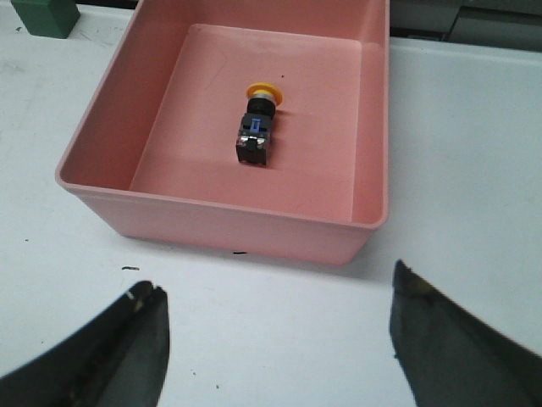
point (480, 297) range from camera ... 0.364m
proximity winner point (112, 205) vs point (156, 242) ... point (112, 205)
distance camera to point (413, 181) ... 0.422m
